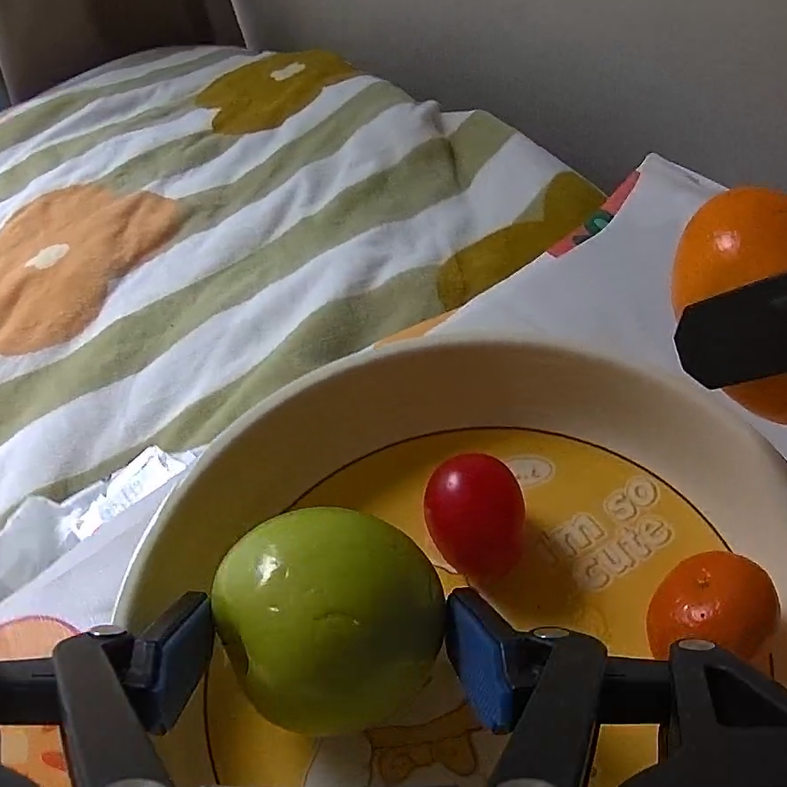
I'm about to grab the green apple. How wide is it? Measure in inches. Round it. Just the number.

2

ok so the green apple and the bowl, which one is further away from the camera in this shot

bowl

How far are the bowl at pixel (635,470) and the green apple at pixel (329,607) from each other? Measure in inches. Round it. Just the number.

5

